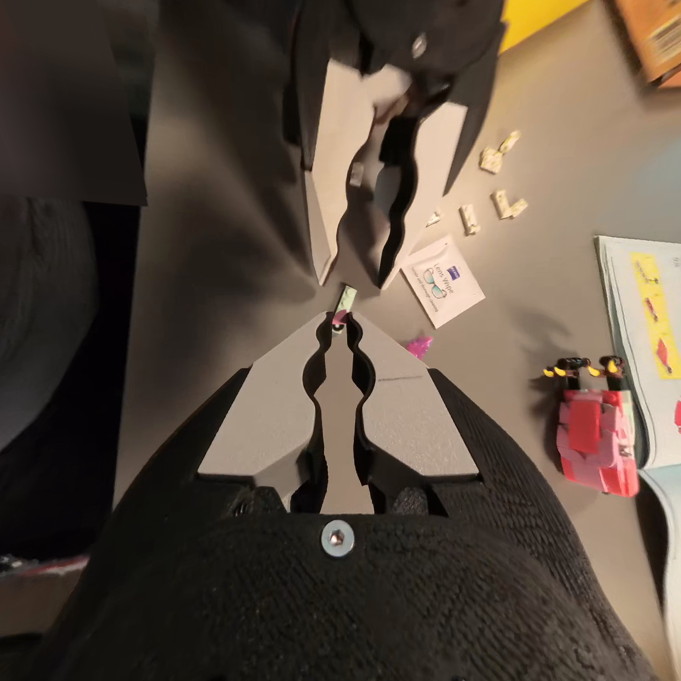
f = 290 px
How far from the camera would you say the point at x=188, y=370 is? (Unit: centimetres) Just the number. 16.5
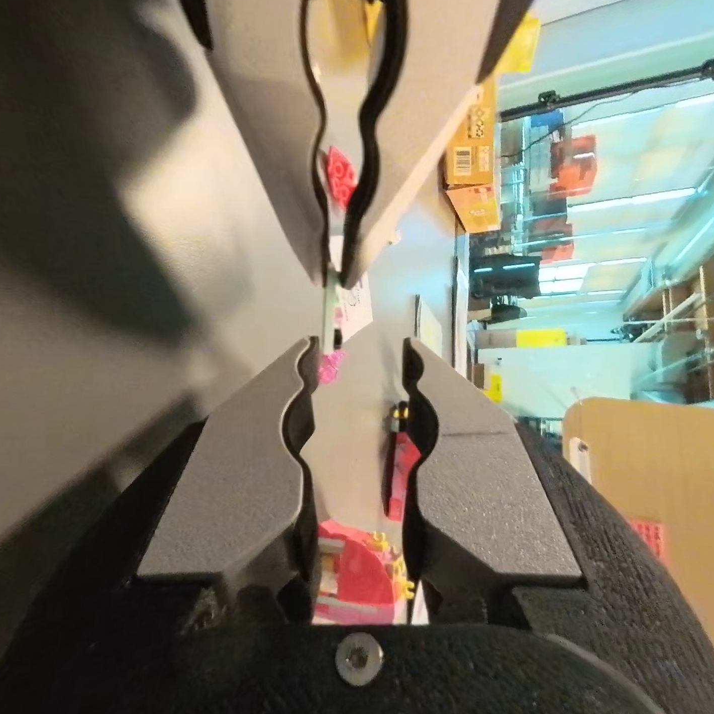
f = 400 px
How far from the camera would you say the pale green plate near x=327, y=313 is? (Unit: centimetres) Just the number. 13.8
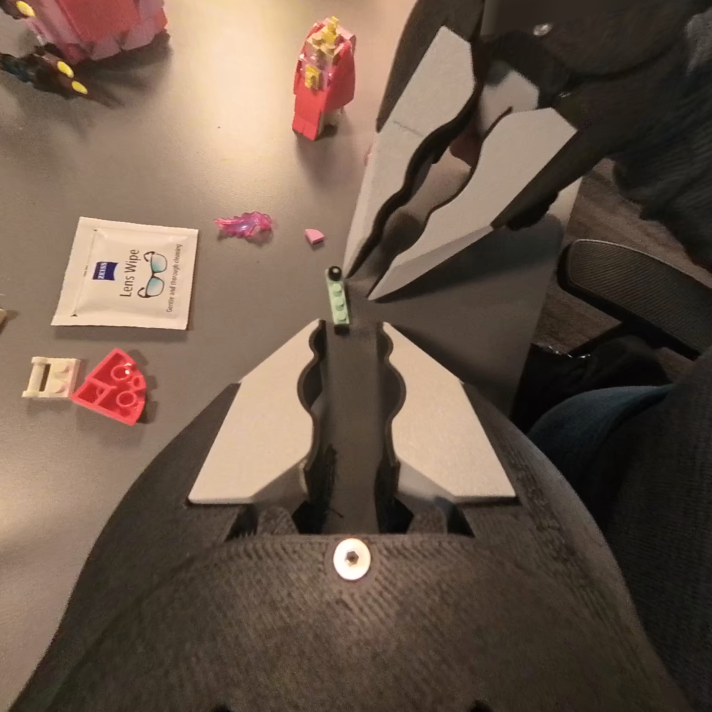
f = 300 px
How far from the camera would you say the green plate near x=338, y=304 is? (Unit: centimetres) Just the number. 15.6
